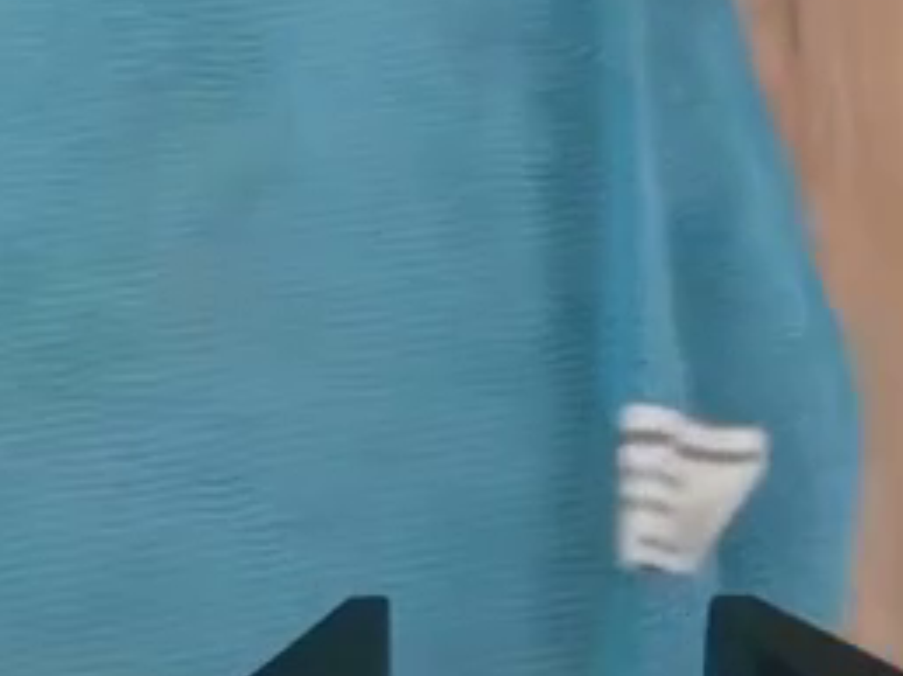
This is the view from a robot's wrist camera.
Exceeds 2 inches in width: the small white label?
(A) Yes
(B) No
(B) No
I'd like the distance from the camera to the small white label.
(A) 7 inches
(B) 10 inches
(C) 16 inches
(A) 7 inches
